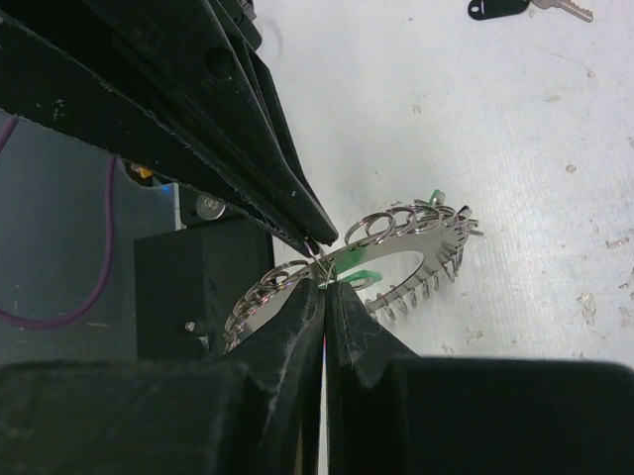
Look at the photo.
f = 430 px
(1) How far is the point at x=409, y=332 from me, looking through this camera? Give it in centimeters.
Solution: About 31.9 centimeters.
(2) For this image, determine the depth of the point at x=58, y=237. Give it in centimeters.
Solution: About 44.0 centimeters.
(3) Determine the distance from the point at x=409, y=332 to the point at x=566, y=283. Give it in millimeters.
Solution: About 115 millimeters.
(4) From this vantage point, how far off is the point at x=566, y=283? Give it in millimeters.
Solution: About 293 millimeters.
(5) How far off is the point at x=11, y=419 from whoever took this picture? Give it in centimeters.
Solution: About 3.2 centimeters.
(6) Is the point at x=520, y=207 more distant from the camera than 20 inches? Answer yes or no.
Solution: No.
